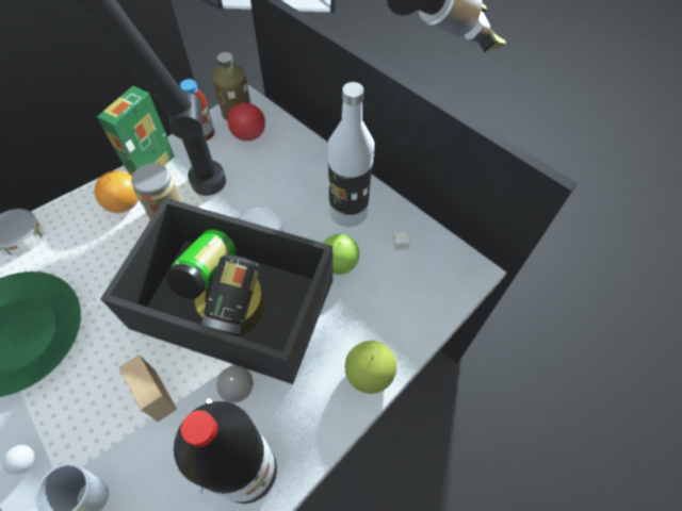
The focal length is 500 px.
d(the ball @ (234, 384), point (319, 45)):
647 mm
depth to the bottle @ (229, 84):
1009 mm
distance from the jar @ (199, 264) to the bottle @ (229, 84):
437 mm
